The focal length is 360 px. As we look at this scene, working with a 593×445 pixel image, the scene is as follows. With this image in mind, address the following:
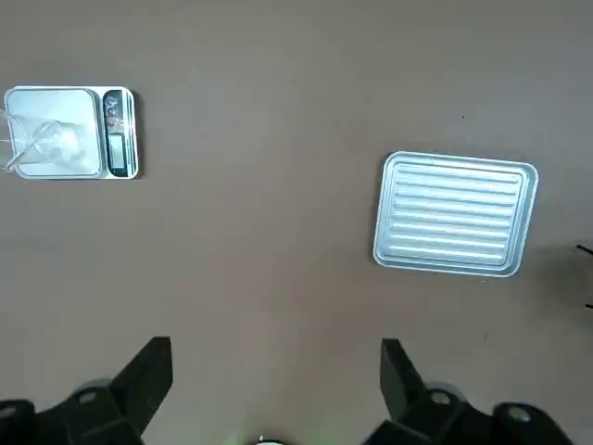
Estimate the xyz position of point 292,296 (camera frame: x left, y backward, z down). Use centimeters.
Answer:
(1.0, -65.7, 12.5)

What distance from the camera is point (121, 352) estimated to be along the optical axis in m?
0.69

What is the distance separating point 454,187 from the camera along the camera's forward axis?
607mm

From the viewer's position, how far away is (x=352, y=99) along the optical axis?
0.59 metres

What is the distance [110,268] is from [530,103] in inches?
30.62

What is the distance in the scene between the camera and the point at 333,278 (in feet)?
2.13

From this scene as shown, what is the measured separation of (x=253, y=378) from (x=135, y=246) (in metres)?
0.33

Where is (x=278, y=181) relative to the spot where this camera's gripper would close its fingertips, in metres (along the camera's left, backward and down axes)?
(0.025, -0.461, -0.130)

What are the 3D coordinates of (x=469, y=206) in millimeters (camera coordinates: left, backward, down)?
(-293, -612, -37)

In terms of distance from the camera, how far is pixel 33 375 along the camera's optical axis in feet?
2.32

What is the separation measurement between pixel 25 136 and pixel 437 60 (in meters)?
0.67

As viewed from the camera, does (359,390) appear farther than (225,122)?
Yes

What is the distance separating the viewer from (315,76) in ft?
1.91

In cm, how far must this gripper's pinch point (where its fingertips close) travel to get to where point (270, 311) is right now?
52.1

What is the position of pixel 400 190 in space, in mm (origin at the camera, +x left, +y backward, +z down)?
(-173, -605, -63)

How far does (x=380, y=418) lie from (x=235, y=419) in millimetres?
286

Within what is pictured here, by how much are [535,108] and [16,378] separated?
1.07 metres

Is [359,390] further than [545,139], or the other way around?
[359,390]

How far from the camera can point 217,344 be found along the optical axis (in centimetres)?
68.1

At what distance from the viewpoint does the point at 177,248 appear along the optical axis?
2.120 feet

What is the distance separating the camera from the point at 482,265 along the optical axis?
63.2cm

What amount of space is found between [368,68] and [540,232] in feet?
1.34

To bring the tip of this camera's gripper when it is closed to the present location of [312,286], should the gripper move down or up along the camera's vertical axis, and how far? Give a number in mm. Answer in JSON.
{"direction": "down", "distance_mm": 57}

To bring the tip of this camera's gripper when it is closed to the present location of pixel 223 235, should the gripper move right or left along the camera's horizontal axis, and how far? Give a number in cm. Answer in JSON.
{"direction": "left", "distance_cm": 12.3}

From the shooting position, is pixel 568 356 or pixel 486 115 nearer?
pixel 486 115
